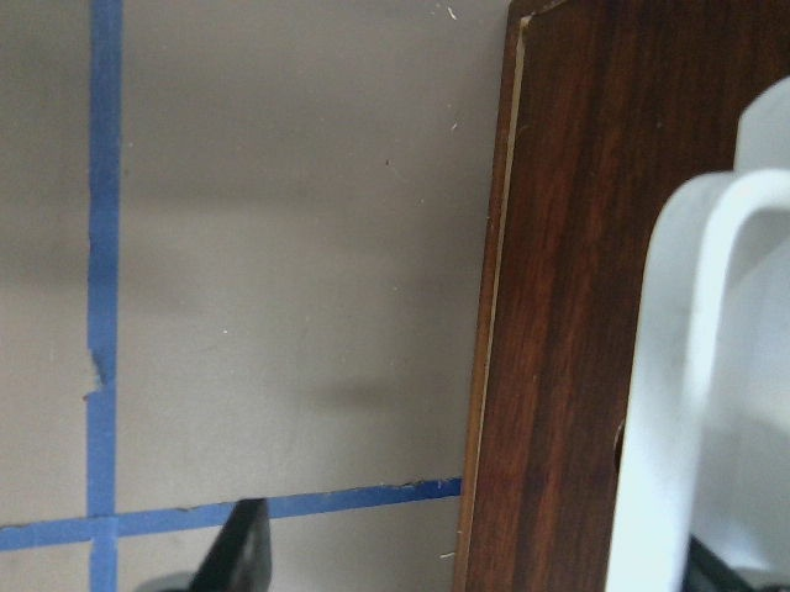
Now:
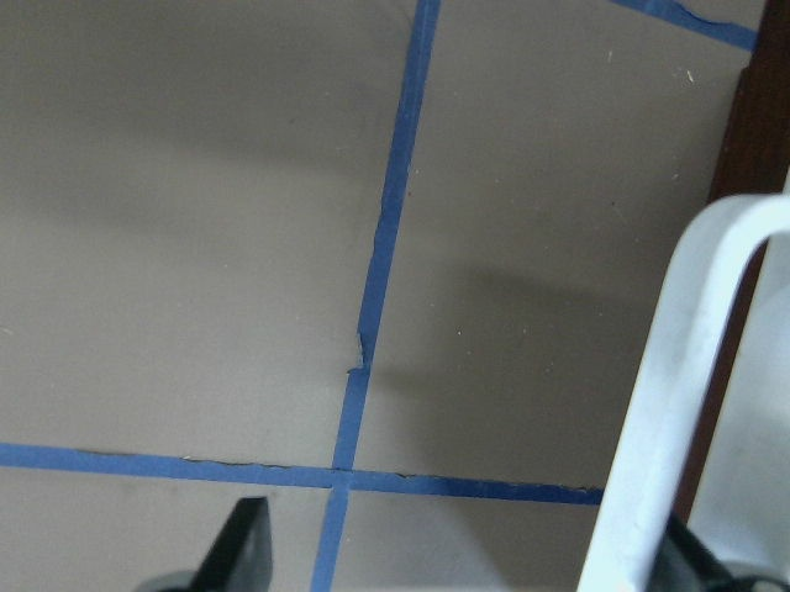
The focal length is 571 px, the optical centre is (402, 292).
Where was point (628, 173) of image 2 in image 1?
[400, 126]
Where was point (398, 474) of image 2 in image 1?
[177, 508]
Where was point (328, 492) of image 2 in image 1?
[88, 546]
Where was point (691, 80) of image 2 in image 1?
[454, 18]
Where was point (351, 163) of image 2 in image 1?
[37, 141]
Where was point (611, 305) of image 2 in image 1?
[406, 276]
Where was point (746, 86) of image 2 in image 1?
[514, 20]
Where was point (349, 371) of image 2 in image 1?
[86, 397]
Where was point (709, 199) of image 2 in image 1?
[497, 150]
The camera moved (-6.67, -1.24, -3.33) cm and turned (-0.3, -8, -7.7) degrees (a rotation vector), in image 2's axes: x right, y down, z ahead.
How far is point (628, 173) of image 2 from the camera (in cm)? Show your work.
Same point in image 1: (400, 126)
Lens distortion: small
With the camera's turn undone = (400, 126) rotated by (0.3, 8, 7.7) degrees = (503, 127)
Disparity in x = 503 − 628 = -125 px
Pixels from centre = 503 − 402 = 101 px
Depth = (focal length × move right − pixels from centre × move ahead) / disparity = (571 × (-6.67) − 101 × (-3.33)) / (-125) = (-3808.57 − (-336.33)) / (-125) = -3472.24 / (-125) = 27.8 cm
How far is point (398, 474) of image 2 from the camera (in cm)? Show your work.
Same point in image 1: (177, 508)
Lens distortion: small
With the camera's turn undone = (177, 508) rotated by (0.3, 8, 7.7) degrees = (240, 469)
Disparity in x = 240 − 398 = -158 px
Pixels from centre = 240 − 402 = -162 px
Depth = (focal length × move right − pixels from centre × move ahead) / disparity = (571 × (-6.67) − (-162) × (-3.33)) / (-158) = (-3808.57 − 539.46) / (-158) = -4348.03 / (-158) = 27.5 cm
